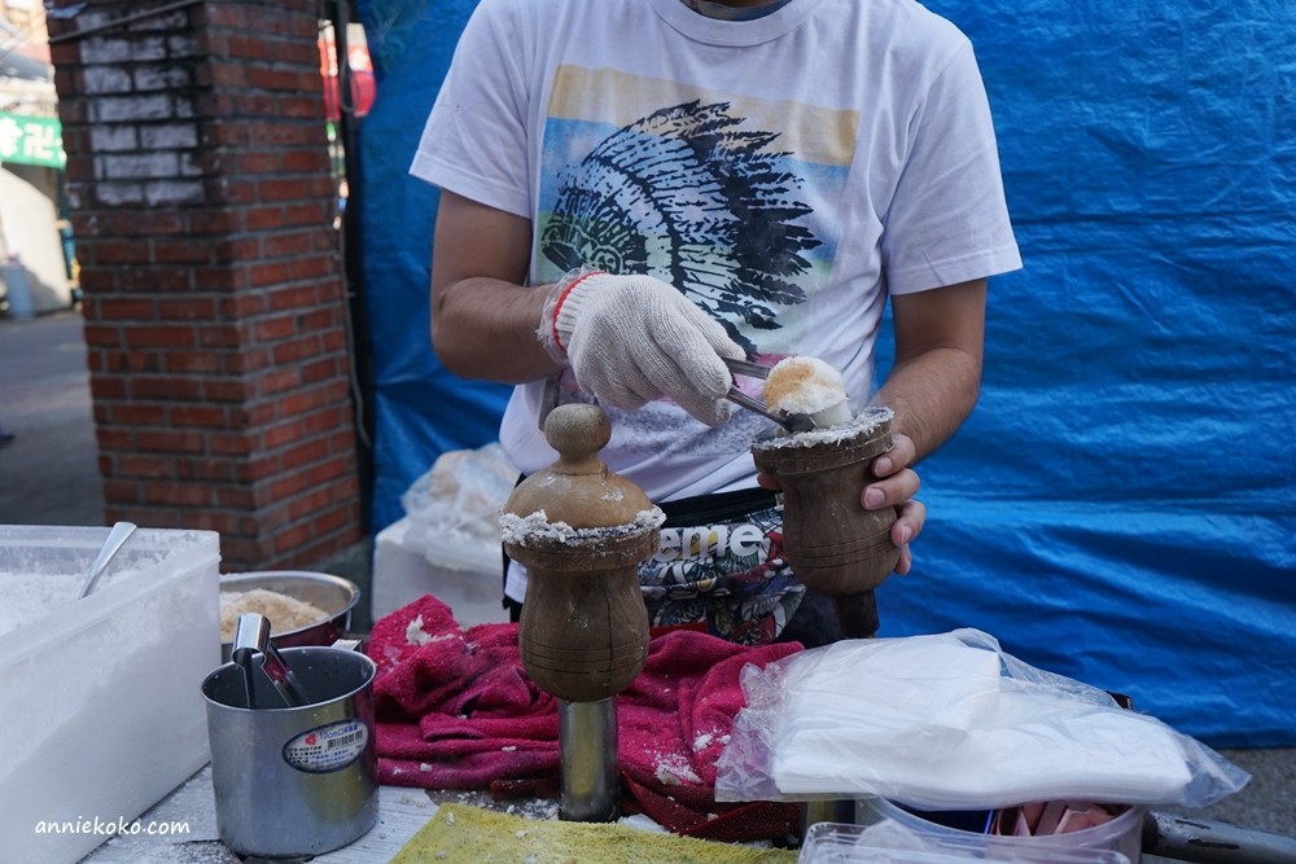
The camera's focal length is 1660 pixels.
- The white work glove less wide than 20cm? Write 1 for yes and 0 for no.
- 1
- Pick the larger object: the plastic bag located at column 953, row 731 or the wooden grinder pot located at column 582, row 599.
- the plastic bag
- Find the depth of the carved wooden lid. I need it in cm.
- 110.9cm
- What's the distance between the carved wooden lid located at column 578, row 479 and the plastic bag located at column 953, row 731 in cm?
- 29.4cm
